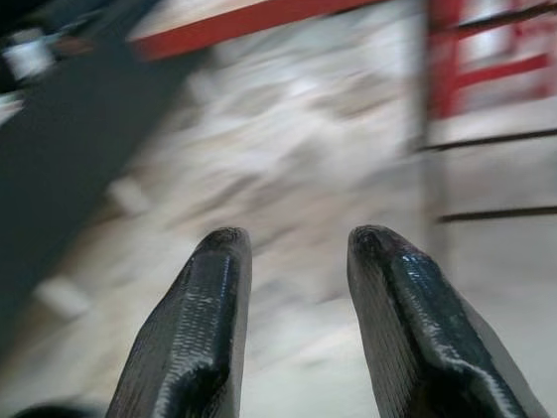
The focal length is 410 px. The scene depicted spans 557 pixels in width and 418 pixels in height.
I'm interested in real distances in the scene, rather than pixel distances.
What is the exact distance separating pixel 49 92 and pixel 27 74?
65mm

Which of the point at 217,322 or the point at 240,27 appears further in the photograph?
the point at 240,27

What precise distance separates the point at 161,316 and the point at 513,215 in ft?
2.952

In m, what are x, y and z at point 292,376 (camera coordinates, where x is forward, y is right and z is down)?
(0.825, 0.028, 0.343)

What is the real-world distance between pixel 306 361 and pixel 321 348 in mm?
41

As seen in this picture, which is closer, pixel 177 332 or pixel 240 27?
pixel 177 332

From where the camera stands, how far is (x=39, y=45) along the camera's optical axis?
932mm

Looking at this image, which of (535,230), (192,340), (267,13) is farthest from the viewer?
(535,230)

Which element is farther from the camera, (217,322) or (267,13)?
(267,13)

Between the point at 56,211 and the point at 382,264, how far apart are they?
99.0 cm

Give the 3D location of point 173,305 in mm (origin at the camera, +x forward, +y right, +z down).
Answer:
(64, -17, 15)

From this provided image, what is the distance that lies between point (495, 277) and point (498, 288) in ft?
0.081

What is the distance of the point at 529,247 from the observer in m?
0.875

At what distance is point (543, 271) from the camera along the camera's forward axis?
84.1 cm

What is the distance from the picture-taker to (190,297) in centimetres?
6.3

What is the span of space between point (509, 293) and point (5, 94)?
118.6 centimetres

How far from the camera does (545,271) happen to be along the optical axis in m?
0.840

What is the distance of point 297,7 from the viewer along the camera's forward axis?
10.61 inches

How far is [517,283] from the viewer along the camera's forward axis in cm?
83.8

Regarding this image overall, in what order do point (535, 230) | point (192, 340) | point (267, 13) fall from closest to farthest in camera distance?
1. point (192, 340)
2. point (267, 13)
3. point (535, 230)

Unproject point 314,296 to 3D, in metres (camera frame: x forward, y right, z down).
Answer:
(0.918, 0.081, 0.197)

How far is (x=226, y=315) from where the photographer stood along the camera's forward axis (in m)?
0.062

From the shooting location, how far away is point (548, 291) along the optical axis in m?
0.818
